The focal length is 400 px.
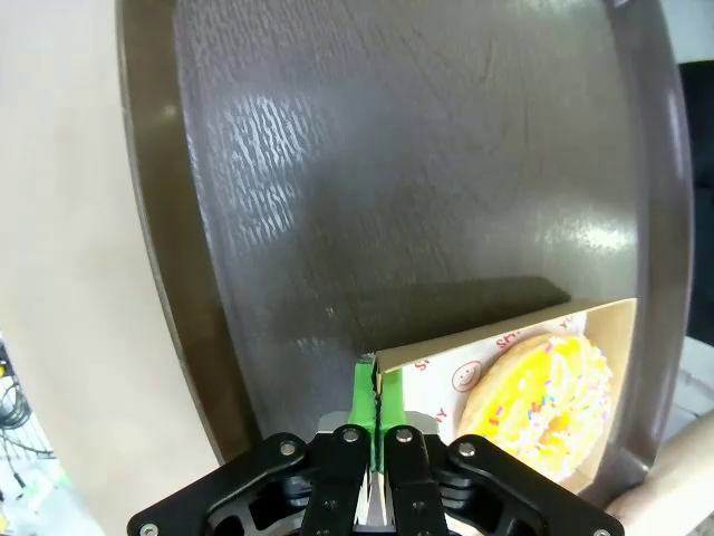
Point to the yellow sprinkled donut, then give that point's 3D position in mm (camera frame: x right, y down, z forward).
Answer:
(538, 391), at (77, 49, 158)

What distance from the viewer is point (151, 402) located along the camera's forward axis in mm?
394

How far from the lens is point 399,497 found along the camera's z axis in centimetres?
7.8

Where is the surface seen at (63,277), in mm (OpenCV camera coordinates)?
(-312, 0, 348)

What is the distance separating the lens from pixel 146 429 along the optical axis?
1.312ft

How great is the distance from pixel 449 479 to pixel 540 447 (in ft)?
0.323

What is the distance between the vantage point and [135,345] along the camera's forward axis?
37.8cm

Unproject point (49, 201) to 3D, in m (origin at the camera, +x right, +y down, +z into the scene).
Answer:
(-0.321, -0.079, 0.329)

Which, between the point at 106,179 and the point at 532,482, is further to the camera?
the point at 106,179

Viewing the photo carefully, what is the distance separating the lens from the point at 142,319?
1.227 feet

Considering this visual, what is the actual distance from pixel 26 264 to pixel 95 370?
0.469 ft

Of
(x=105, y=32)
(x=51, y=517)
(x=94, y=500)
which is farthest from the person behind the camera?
(x=51, y=517)

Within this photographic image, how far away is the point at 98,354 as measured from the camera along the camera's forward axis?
0.372 metres

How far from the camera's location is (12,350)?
35.1cm

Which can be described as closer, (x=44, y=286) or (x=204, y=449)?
(x=44, y=286)

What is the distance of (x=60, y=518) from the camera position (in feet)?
1.560

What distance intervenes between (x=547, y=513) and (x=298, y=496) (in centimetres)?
6.3

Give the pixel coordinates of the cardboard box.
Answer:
(502, 333)

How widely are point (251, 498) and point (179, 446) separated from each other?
39.8 cm
